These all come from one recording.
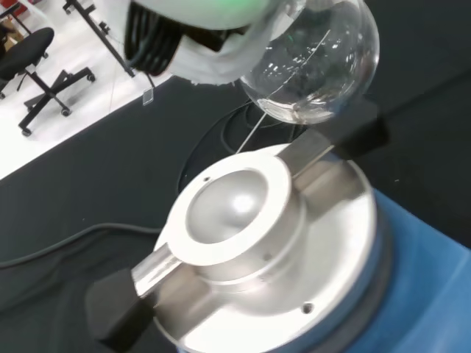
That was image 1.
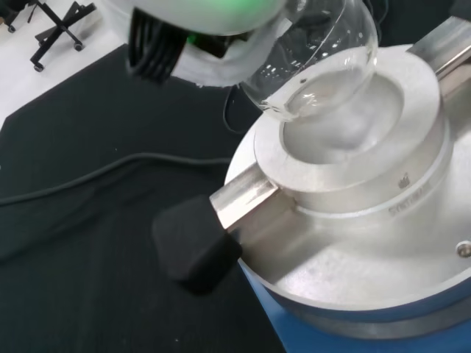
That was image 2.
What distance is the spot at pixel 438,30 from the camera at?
About 19 cm.
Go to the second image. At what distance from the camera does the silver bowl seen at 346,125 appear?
About 19 cm.
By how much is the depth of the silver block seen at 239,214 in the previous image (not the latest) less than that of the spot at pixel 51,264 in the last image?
18 cm.
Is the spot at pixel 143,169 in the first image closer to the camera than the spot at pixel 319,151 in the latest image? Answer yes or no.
No.
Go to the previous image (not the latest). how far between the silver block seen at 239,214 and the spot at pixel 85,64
About 362 cm.
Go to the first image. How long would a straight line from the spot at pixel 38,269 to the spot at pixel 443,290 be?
About 45 cm.
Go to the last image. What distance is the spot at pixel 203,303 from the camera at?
About 31 cm.
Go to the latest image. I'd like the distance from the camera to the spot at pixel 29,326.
About 39 cm.
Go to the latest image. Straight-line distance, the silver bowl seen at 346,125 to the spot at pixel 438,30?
About 6 cm.
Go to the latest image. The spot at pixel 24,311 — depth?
About 40 cm.
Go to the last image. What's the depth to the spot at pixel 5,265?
About 46 cm.
